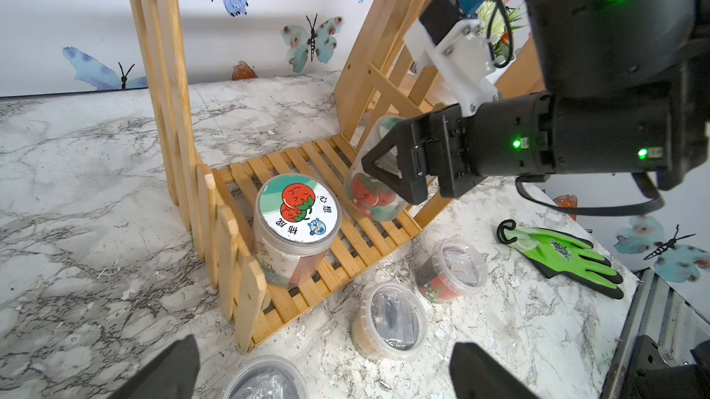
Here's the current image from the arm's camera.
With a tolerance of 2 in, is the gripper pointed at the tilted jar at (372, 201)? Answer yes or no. no
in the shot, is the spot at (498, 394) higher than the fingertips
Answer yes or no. No.
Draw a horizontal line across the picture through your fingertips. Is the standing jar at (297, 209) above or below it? The standing jar at (297, 209) appears above the fingertips in the picture.
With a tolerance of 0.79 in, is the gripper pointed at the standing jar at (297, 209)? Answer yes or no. no
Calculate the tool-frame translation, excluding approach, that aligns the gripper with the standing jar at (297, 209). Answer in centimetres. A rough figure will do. Go 2 cm left and 4 cm down.
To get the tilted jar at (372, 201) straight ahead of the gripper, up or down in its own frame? Go down.
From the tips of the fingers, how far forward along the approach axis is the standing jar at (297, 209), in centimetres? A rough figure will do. I'd say 16 cm.
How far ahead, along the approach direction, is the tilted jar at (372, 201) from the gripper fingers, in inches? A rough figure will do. About 8 in.
